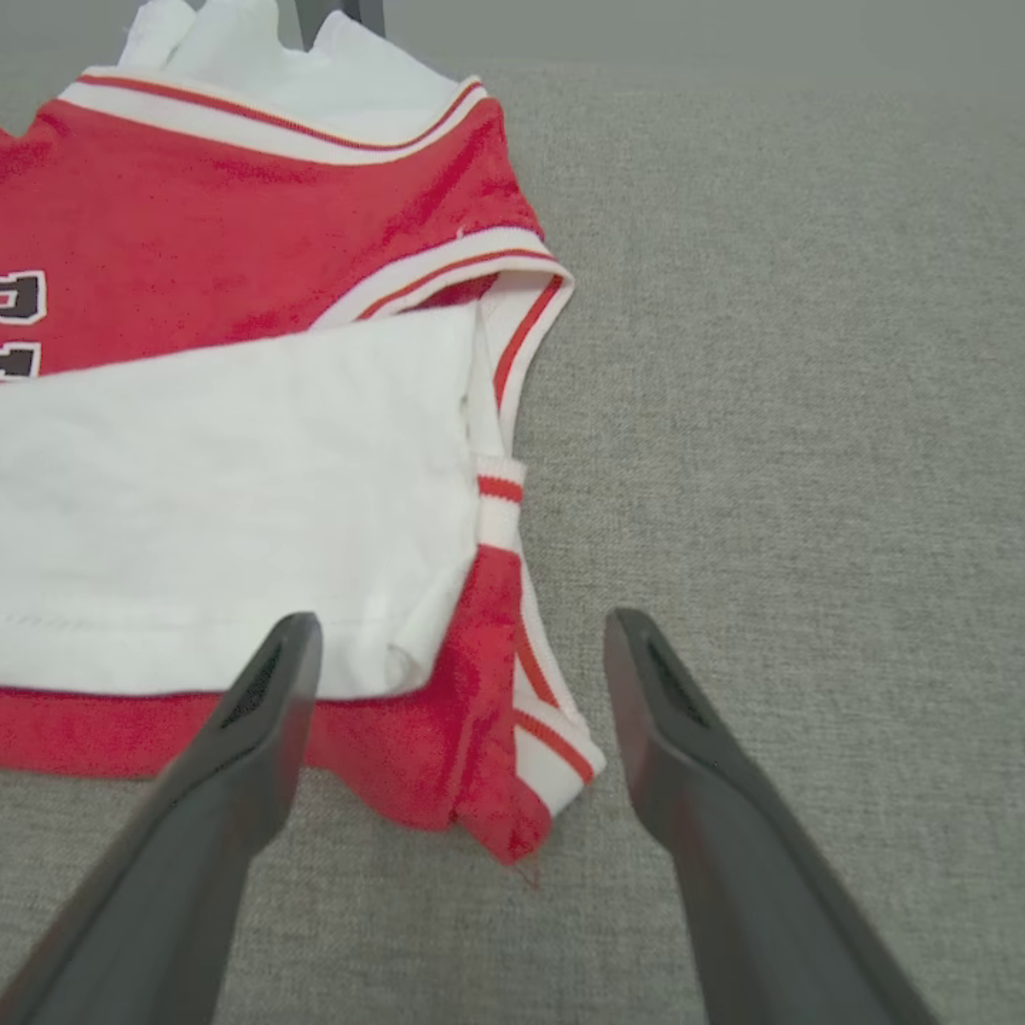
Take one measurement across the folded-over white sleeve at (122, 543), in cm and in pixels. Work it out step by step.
Real size ≈ 6.2 cm
Opposite edges: (93, 369), (147, 693)
Size in the image = √((147 − 93)² + (693 − 369)²) = 328 px
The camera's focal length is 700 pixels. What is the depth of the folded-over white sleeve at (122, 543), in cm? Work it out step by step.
Depth = focal length × real size ÷ size in the image = 700 × 6.2 ÷ 328 = 13.2 cm
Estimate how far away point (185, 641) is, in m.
0.124
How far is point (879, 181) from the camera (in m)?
0.247
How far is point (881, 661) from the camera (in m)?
0.147
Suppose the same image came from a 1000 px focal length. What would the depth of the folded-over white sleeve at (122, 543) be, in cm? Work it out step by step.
Depth = focal length × real size ÷ size in the image = 1000 × 6.2 ÷ 328 = 18.9 cm
